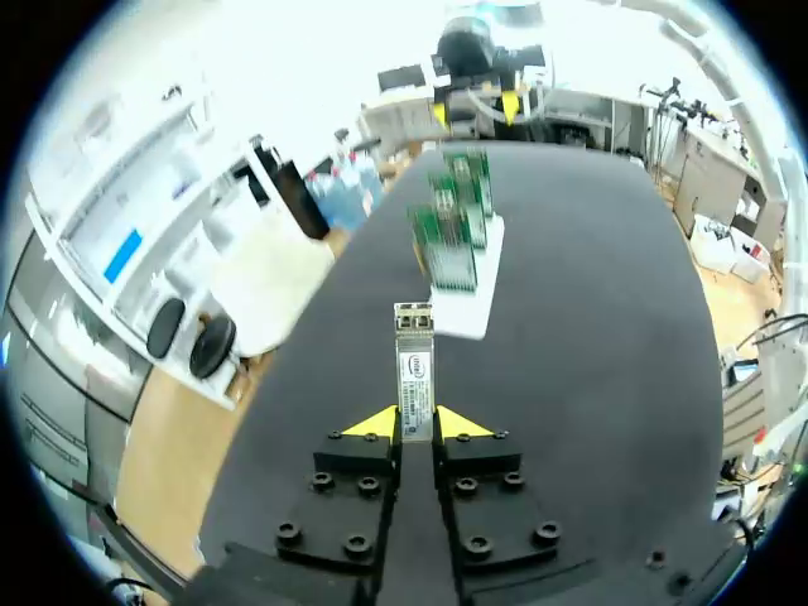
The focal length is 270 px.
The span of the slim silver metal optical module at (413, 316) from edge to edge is 1.4 cm.
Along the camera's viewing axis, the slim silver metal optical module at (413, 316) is 10.4 cm out.
